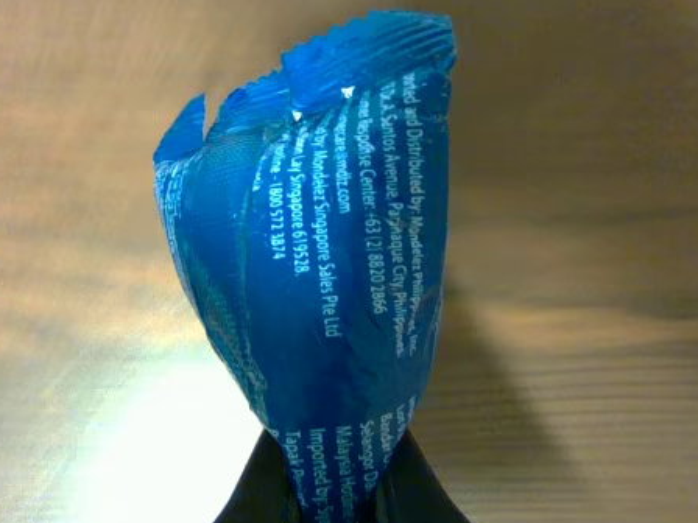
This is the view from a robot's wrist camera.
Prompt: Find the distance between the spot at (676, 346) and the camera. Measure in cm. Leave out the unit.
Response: 18.4

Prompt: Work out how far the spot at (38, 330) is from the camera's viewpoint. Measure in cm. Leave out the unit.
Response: 17.0

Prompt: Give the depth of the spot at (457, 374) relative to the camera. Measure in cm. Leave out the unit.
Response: 18.0

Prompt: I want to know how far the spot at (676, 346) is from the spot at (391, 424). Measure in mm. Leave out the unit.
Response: 159

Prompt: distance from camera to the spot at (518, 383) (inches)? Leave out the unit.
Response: 7.1

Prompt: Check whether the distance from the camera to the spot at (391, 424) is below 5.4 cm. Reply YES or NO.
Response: NO

